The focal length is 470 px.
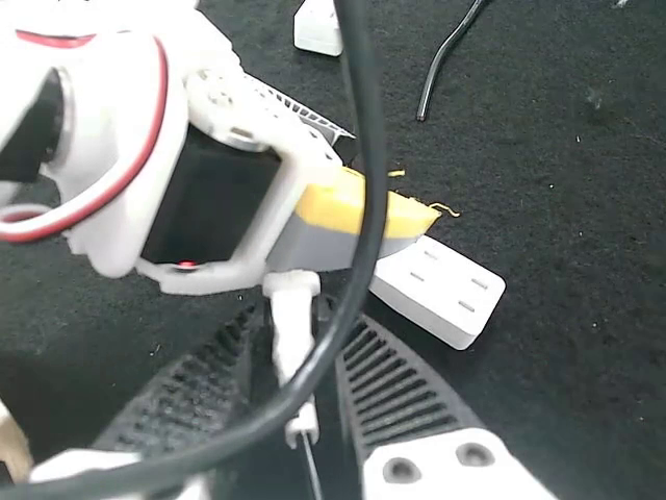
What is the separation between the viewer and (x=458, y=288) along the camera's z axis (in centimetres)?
17.8

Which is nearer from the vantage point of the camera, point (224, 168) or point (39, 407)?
point (224, 168)

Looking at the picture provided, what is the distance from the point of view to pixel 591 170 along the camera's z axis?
24.0cm

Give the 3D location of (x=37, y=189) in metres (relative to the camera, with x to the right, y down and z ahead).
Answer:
(-0.137, -0.025, 0.224)

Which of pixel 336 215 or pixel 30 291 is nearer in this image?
pixel 336 215

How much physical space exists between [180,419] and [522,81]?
270 millimetres

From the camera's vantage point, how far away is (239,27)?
30.0 centimetres

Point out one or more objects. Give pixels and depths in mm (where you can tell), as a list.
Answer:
- socket (441, 291): 177 mm
- black cable (373, 208)
- small white two-prong plug (292, 333): 121 mm

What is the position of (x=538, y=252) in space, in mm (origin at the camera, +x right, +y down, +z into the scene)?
(94, 5, 211)

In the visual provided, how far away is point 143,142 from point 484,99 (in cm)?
22.7

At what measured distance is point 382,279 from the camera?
18.1cm

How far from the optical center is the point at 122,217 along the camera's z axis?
0.093m

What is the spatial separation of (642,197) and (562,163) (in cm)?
4.0

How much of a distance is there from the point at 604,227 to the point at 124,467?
0.221m

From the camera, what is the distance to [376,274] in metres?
0.182

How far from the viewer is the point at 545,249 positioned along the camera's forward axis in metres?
0.212

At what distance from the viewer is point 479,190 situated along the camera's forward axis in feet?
0.758

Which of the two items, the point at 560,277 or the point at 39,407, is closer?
the point at 39,407
